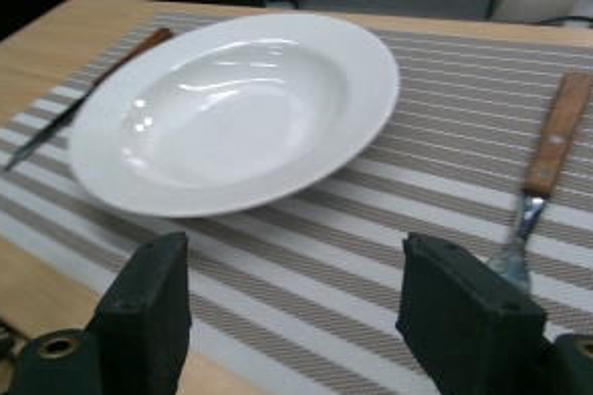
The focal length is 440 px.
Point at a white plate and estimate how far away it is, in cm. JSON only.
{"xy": [234, 99], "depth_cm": 32.3}
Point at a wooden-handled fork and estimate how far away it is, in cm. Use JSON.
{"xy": [553, 142], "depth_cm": 22.8}
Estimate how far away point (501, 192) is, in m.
0.23
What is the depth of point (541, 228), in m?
0.21
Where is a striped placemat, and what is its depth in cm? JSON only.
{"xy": [436, 81], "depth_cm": 29.5}
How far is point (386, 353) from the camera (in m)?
0.18
